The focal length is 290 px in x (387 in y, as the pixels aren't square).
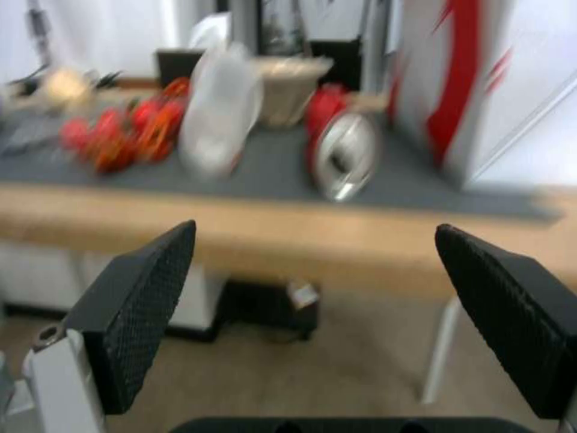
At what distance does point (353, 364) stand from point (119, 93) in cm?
103.4

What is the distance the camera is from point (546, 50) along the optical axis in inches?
9.36

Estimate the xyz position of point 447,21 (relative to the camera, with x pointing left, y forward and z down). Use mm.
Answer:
(-167, 309, -156)

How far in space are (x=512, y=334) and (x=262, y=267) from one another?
15.1 centimetres

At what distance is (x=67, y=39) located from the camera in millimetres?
877

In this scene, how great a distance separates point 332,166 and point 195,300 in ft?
3.431

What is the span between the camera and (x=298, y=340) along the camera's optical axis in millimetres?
1224

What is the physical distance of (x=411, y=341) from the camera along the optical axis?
1.224 meters

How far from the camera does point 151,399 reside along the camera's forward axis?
102.8 cm

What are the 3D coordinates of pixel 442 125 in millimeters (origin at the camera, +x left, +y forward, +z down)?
(-167, 321, -75)

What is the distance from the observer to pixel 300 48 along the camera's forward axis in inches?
100.41

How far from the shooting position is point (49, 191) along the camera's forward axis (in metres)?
0.268

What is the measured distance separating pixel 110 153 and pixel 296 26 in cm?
261.7

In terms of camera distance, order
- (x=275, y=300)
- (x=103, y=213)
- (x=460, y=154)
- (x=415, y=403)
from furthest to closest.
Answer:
(x=275, y=300) → (x=415, y=403) → (x=460, y=154) → (x=103, y=213)

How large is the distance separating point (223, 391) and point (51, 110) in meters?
0.830

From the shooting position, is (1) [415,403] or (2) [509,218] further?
(1) [415,403]

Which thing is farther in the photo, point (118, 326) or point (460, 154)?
point (460, 154)

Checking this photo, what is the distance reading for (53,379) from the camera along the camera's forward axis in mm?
63

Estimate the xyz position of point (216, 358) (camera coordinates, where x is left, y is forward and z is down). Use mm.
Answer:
(294, 1148, 420)

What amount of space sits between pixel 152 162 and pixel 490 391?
4.047 ft

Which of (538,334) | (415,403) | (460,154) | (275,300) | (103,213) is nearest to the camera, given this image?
(538,334)

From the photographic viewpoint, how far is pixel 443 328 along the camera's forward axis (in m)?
0.888

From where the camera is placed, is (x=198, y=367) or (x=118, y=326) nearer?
(x=118, y=326)
